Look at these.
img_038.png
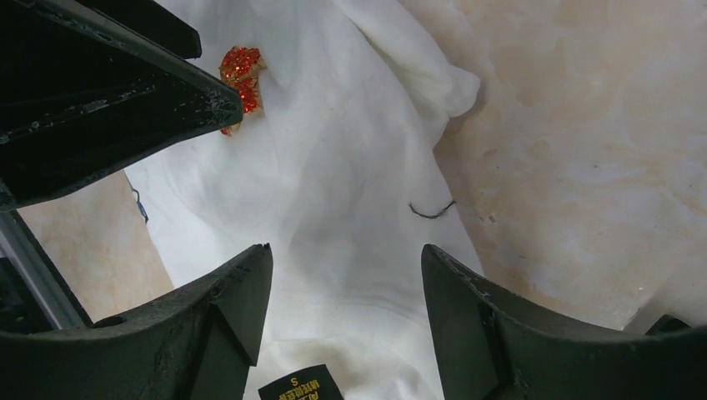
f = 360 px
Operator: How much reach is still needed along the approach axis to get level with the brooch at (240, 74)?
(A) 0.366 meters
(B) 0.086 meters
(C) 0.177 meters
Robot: (B) 0.086 meters
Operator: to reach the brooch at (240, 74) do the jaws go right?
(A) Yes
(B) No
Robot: (B) No
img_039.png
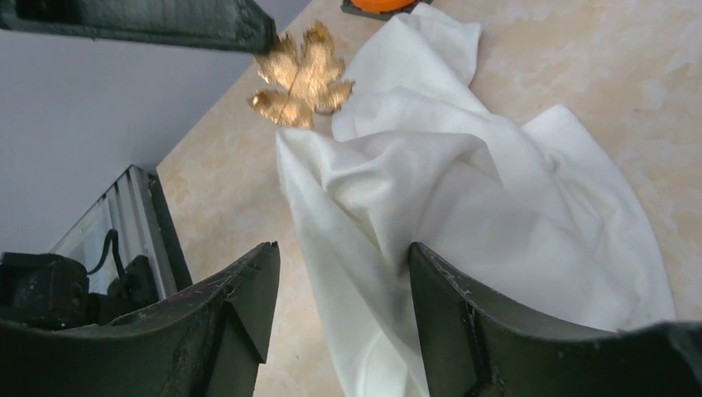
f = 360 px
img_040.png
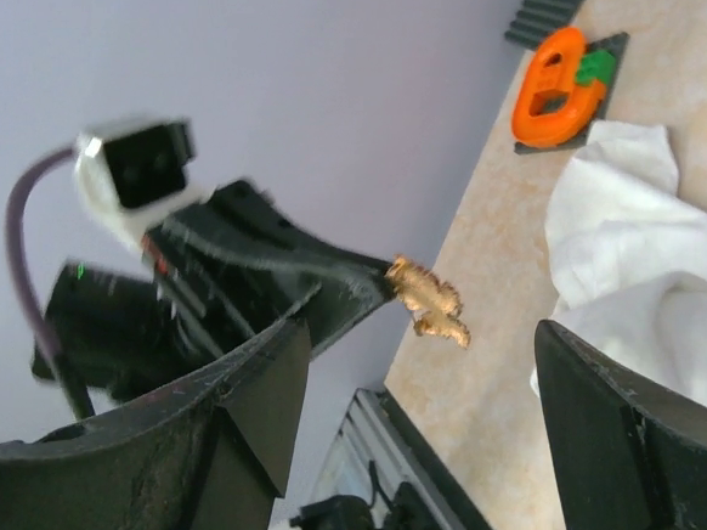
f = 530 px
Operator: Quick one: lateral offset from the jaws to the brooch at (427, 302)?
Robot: 0.002 meters right
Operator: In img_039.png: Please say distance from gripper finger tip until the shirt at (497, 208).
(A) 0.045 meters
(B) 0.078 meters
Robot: (B) 0.078 meters
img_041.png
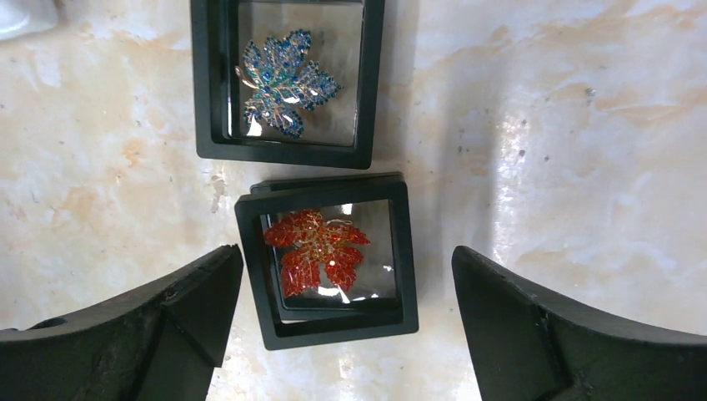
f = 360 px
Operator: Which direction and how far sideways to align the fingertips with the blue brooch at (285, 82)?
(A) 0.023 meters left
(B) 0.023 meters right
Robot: (A) 0.023 meters left
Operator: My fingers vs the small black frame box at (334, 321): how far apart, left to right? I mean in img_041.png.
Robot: 0.005 meters left
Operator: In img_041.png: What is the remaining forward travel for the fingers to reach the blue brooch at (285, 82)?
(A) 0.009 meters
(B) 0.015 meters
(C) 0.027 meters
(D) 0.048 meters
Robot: (D) 0.048 meters
